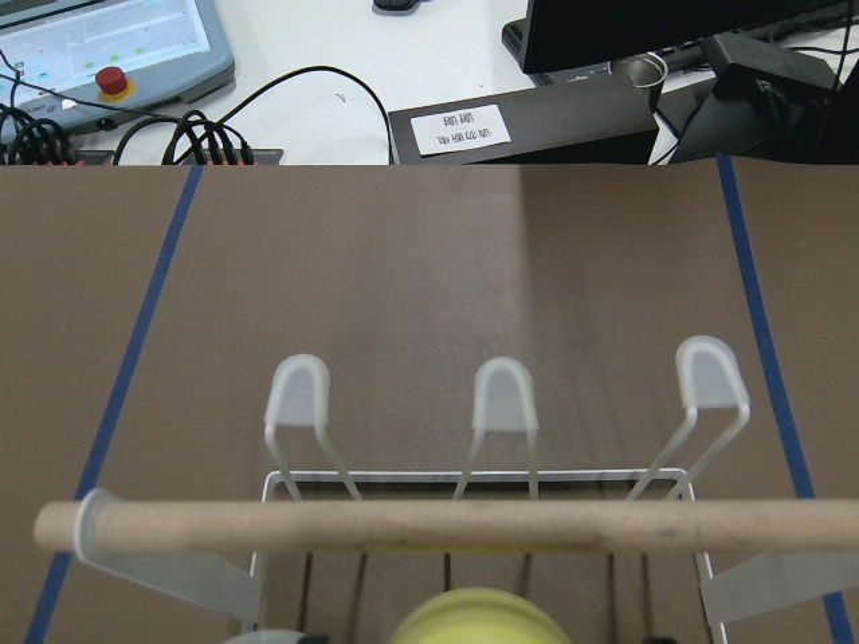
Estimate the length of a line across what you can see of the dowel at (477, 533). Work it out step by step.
True size ≈ 1.3 cm
Edge pixels: (477, 502), (477, 551)
Size in pixels = 551 − 502 = 49 px
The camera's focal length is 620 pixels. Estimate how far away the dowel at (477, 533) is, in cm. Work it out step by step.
Distance = focal length × true size / size in pixels = 620 × 1.3 / 49 = 16.4 cm
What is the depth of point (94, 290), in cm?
42.6
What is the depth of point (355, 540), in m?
0.16
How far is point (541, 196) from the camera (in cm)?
45.2
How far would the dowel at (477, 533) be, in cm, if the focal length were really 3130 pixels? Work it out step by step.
Distance = focal length × true size / size in pixels = 3130 × 1.3 / 49 = 83.0 cm
